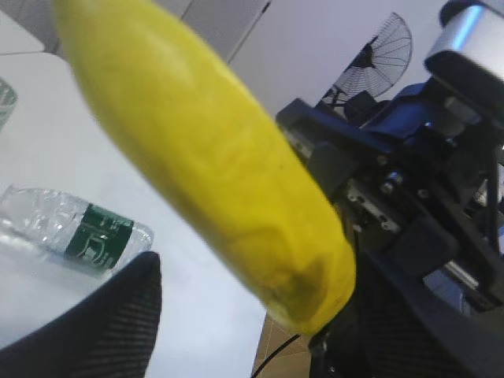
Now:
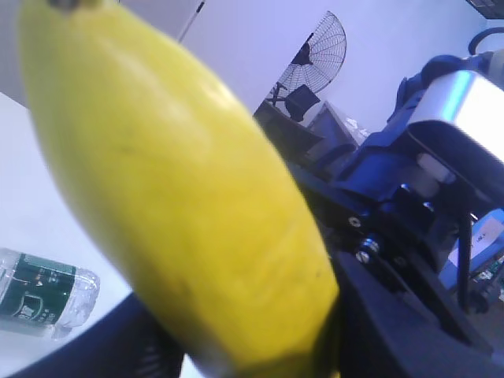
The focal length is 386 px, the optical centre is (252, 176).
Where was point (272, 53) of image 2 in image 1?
[332, 53]
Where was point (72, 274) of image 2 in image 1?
[130, 225]
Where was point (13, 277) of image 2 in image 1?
[81, 221]
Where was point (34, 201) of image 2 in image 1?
[102, 167]
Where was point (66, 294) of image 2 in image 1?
[124, 242]
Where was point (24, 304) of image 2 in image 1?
[89, 246]
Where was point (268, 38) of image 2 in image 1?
[329, 38]
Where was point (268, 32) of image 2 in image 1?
[330, 32]
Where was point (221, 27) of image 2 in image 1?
[283, 27]
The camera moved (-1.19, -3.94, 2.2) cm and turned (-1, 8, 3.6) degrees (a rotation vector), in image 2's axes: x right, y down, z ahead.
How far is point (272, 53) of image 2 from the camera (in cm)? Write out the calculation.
Same point in image 1: (332, 53)
Lens distortion: small
With the camera's turn undone = (332, 53) rotated by (1, -8, -3.6) degrees = (269, 45)
Shift in y = 45 − 53 = -8 px, too small to triangulate
Depth ≈ 152.6 cm
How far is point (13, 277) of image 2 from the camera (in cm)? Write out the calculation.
Same point in image 1: (81, 221)
Lens distortion: small
With the camera's turn undone = (81, 221) rotated by (1, -8, -3.6) degrees = (16, 231)
Shift in y = 231 − 277 = -46 px
Pixels from centre = 231 − 176 = 55 px
Depth = (focal length × move down − pixels from centre × move ahead) ÷ shift = (386 × (-3.94) − 55 × 2.2) ÷ (-46) = (-1520.84 − 121) ÷ (-46) = -1641.84 ÷ (-46) = 35.7 cm
